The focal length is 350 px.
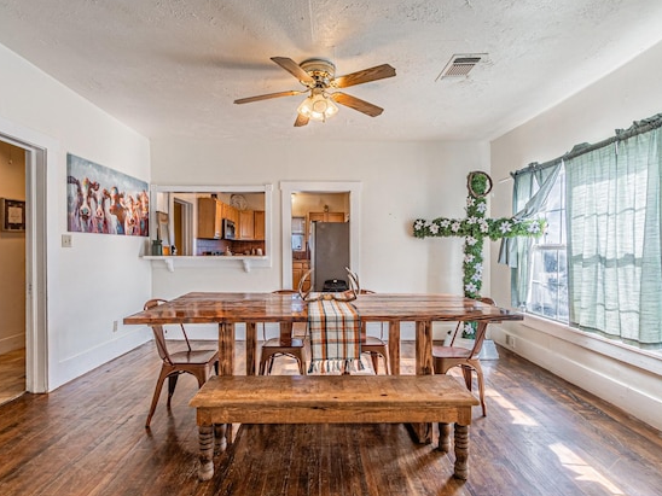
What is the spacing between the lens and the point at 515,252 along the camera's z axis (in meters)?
3.82

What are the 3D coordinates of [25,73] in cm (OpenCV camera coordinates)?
(-228, -131, 261)

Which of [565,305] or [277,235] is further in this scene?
[277,235]

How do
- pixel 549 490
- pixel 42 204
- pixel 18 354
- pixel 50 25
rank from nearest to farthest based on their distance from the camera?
pixel 549 490 → pixel 50 25 → pixel 42 204 → pixel 18 354

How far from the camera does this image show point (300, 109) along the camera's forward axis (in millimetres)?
2556

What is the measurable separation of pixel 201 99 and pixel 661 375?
4.13 m

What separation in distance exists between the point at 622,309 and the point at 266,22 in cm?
310

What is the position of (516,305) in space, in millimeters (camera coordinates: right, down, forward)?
(2053, 643, 3874)

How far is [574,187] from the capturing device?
9.88ft

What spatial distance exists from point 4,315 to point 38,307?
67.4 inches

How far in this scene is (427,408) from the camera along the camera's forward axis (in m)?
1.75

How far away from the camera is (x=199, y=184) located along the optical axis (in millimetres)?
4485

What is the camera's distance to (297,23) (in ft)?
6.94

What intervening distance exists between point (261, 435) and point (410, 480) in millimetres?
948

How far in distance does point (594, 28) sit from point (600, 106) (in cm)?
85

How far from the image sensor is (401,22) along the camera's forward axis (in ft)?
6.98

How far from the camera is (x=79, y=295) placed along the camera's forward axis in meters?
3.18

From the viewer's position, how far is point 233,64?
2.59m

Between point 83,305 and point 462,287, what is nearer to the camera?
point 83,305

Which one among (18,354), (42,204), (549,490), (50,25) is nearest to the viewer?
(549,490)

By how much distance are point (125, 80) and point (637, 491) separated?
13.9ft

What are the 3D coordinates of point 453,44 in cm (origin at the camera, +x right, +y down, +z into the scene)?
(83, -138, 237)

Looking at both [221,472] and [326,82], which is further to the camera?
[326,82]
